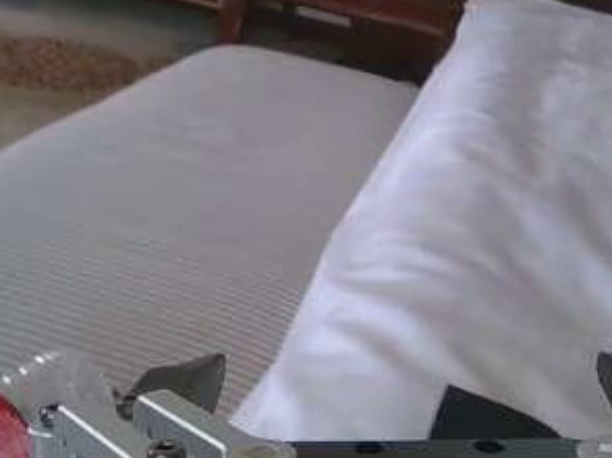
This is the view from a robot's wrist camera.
direct distance the spot at (x=21, y=42)–the spot at (x=121, y=334) (m): 2.37
farther of the spot at (x=191, y=79) and the spot at (x=21, y=42): spot at (x=21, y=42)
more remote of the spot at (x=121, y=334) and the spot at (x=295, y=141): spot at (x=295, y=141)
the spot at (x=63, y=11) depth (from camera) (m): 3.20
front-most of the spot at (x=442, y=137), the spot at (x=552, y=27): spot at (x=442, y=137)
the spot at (x=191, y=79)–the spot at (x=63, y=11) distance (m): 2.12
